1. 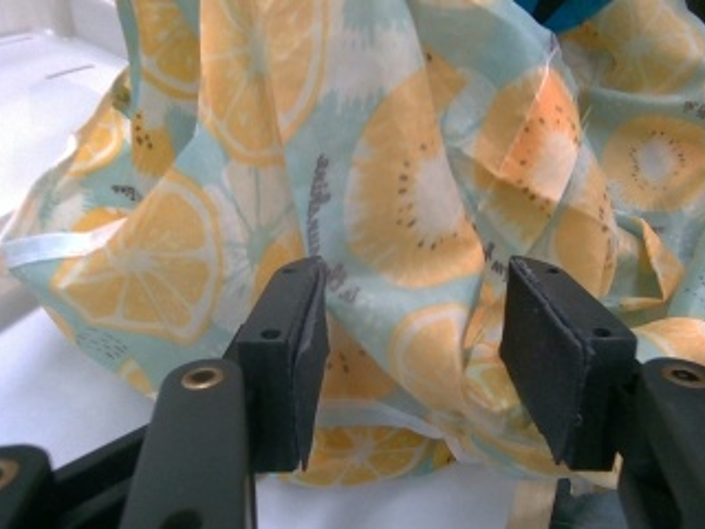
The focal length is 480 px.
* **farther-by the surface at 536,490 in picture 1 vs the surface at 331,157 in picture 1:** 6 cm
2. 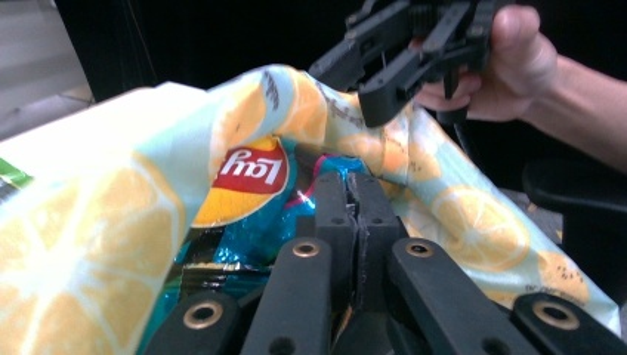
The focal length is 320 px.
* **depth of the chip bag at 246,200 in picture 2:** 13 cm
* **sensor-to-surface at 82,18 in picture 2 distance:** 111 cm
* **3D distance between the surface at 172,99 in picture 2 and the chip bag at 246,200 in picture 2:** 46 cm
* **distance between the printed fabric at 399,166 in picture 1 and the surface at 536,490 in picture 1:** 14 cm
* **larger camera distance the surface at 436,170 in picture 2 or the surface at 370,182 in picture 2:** the surface at 436,170 in picture 2
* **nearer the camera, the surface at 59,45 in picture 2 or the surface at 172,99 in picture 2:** the surface at 172,99 in picture 2
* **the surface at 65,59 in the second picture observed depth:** 152 cm
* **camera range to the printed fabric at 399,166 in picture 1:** 11 cm
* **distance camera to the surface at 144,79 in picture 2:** 139 cm
